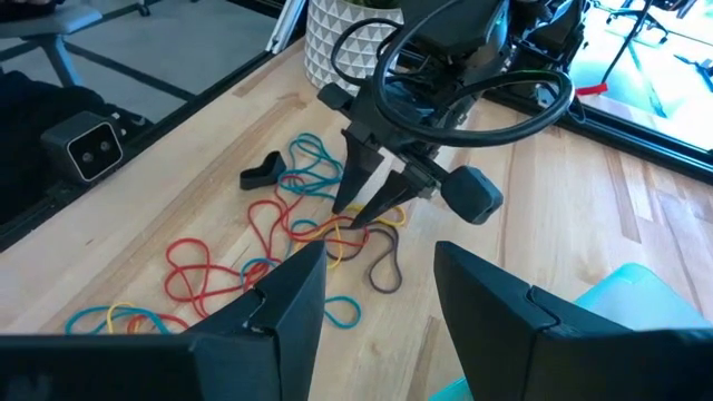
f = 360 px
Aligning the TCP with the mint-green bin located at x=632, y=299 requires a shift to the right.
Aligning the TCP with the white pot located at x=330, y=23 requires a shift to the left.
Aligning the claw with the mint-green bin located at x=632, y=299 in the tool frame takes 8.9 inches to the right and 5.2 inches down.
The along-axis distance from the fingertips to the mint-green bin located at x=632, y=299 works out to 6.3 inches.
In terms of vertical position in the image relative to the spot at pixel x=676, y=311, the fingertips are further up.
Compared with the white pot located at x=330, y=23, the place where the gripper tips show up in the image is lower.
